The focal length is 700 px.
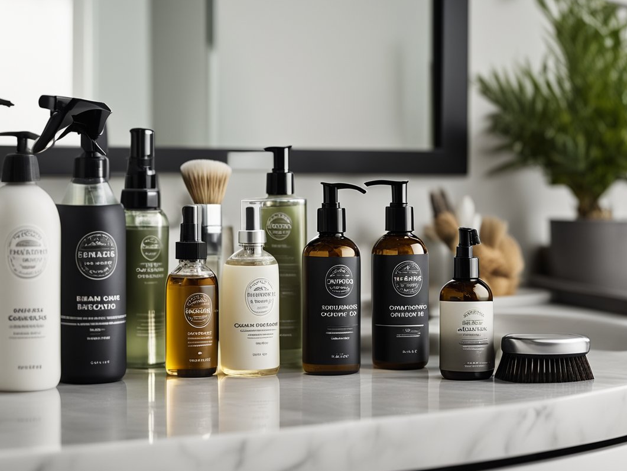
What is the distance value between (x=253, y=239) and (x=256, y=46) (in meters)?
0.47

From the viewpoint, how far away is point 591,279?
3.79 ft

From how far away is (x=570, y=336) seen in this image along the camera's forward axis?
2.08 ft

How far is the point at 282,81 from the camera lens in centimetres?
106

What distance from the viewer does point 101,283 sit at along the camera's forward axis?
0.62 metres

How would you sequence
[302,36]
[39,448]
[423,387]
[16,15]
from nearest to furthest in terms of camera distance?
[39,448] → [423,387] → [16,15] → [302,36]

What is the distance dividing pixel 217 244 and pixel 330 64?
18.4 inches

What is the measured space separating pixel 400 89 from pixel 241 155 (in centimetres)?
30

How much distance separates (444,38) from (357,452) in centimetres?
85

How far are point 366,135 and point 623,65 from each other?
0.44m

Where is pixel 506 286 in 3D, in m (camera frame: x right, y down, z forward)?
(0.29, 0.08, 1.07)

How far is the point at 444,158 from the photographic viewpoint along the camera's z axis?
1.17 meters

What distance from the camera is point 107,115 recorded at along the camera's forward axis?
0.66 m

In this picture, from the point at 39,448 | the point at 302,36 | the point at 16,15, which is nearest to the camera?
the point at 39,448

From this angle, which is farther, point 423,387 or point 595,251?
point 595,251

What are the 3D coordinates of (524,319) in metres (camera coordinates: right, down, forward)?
(0.29, 0.12, 0.97)

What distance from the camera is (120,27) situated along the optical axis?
3.07ft

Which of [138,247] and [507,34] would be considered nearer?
[138,247]

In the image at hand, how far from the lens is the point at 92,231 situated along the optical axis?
0.62 m

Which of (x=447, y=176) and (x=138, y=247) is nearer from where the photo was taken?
(x=138, y=247)

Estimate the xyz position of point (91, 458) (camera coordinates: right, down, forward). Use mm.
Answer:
(-131, 132, 414)

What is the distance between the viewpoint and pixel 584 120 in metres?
1.15

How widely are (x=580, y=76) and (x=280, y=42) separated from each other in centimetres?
50
